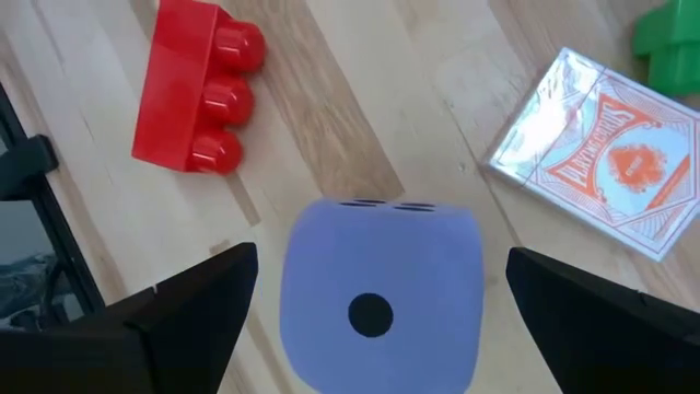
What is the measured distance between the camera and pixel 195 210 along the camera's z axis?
9.38 inches

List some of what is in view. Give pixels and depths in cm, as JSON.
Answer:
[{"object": "purple dotted dice", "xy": [377, 291], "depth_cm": 13.2}, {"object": "white card pack", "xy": [597, 153], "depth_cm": 16.7}]

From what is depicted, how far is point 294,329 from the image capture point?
0.458 ft

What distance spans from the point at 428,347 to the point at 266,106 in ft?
0.549

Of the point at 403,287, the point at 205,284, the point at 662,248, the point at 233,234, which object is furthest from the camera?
the point at 233,234

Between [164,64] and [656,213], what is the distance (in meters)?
0.264

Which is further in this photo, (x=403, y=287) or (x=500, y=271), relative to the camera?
(x=500, y=271)

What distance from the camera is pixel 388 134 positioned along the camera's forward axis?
0.207 meters

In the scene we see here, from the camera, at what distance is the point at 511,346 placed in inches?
7.82

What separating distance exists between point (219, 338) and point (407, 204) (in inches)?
5.62

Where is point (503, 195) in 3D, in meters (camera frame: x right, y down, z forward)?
(0.084, -0.002, 0.195)

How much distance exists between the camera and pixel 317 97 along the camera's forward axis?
21.6 centimetres

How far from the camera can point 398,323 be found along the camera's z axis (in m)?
0.131

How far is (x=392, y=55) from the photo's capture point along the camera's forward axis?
0.205 m

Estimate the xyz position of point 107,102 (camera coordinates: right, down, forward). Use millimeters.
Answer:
(-172, -68, 249)

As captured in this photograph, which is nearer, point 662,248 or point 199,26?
point 662,248

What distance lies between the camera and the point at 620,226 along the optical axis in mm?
167

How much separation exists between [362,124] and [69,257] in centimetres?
24.0
